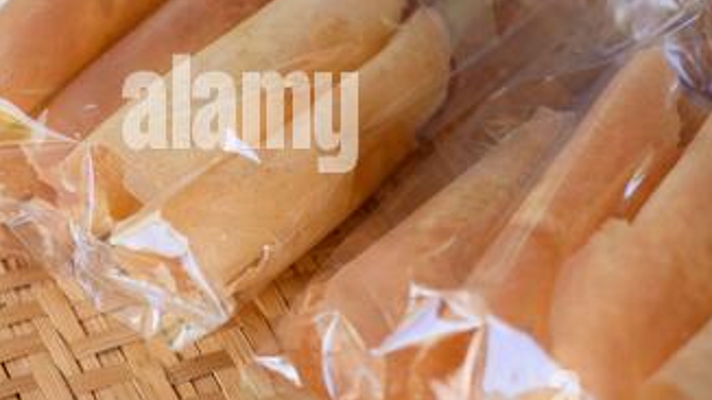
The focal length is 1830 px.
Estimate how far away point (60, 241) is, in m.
0.462
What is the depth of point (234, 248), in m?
0.441
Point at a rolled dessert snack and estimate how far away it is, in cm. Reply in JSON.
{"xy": [280, 193], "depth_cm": 44.6}
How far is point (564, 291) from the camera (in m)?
0.410
